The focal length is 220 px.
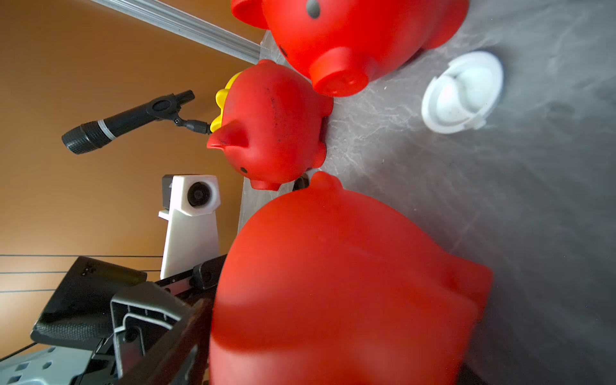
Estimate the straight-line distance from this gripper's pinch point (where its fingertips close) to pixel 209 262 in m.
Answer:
0.12

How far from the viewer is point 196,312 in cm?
8.4

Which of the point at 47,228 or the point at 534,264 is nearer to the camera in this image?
the point at 534,264

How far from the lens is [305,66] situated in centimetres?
12.5

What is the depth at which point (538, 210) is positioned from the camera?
0.08 m

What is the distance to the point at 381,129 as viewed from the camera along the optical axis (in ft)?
0.52

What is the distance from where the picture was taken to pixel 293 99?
193 millimetres

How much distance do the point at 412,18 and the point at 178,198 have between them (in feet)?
0.61

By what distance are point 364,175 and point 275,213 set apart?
101 mm

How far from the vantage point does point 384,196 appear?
0.15m

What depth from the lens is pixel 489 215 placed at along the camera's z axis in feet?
0.31

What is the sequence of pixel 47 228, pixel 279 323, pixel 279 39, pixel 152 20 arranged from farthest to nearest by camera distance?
pixel 152 20
pixel 47 228
pixel 279 39
pixel 279 323

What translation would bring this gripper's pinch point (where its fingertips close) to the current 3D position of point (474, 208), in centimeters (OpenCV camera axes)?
(8.0, -4.2, 0.4)

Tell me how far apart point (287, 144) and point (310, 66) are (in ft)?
0.26

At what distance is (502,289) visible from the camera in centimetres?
8.7

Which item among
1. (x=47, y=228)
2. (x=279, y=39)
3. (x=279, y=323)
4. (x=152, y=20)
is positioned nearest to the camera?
(x=279, y=323)

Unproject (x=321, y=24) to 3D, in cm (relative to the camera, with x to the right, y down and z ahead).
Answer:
(0.9, -7.0, 9.9)

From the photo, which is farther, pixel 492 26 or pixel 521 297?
pixel 492 26

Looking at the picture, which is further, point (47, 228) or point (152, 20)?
point (152, 20)

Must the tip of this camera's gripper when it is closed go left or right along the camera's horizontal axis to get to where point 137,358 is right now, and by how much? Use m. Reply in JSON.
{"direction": "left", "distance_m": 0.094}

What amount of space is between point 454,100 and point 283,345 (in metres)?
0.13

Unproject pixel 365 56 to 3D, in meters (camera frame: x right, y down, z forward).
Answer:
(0.032, -0.061, 0.108)

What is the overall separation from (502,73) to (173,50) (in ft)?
2.52

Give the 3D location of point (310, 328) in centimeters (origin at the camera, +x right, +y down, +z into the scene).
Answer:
(0.3, 3.8, 6.3)

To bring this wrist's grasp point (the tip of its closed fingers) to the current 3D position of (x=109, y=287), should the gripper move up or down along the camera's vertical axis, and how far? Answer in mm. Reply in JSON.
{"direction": "down", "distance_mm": 31}

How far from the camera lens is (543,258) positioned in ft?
0.26

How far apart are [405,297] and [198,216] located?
17.3 cm
